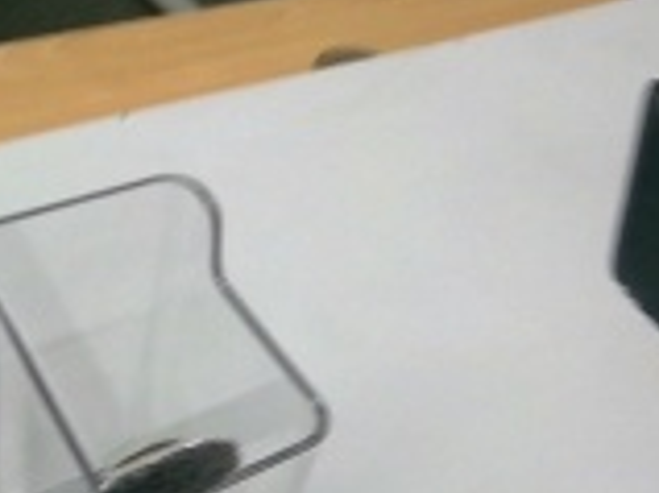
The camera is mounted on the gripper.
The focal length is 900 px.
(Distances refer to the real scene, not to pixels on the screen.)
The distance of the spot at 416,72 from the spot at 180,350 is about 29 cm.
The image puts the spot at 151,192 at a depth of 18 cm.
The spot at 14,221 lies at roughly 17 cm from the camera.
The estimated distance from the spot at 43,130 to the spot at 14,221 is 23 cm.
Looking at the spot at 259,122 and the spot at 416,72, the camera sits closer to the spot at 259,122.
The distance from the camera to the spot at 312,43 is 49 cm.
